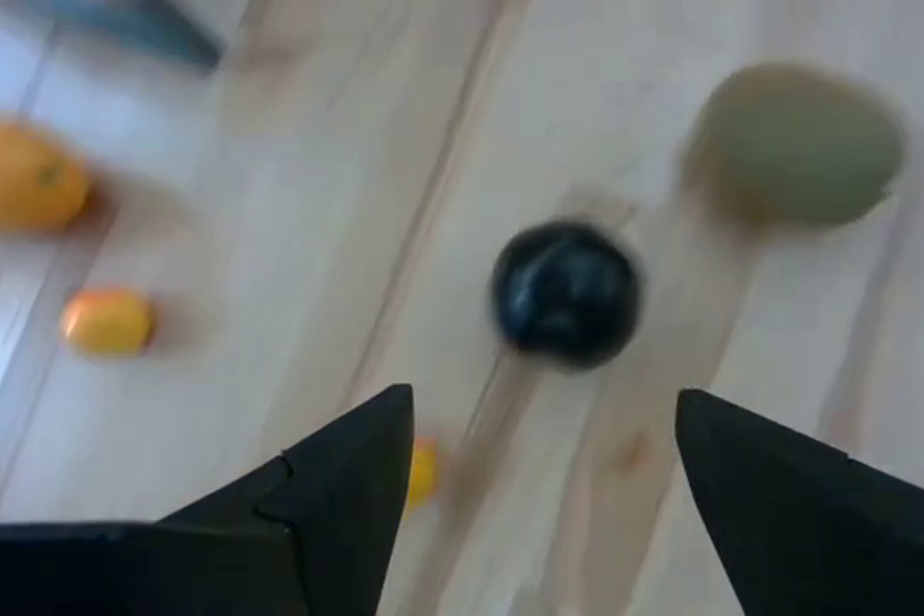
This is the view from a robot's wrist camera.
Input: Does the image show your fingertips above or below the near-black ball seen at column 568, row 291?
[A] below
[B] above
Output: A
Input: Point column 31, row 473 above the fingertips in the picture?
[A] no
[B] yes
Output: A
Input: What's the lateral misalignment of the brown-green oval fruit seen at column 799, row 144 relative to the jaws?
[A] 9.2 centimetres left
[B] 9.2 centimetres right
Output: B
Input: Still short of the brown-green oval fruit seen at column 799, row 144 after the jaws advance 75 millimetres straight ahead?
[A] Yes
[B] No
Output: A
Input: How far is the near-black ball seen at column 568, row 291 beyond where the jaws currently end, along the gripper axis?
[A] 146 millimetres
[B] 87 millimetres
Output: B
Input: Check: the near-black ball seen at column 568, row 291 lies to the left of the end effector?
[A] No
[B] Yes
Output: A
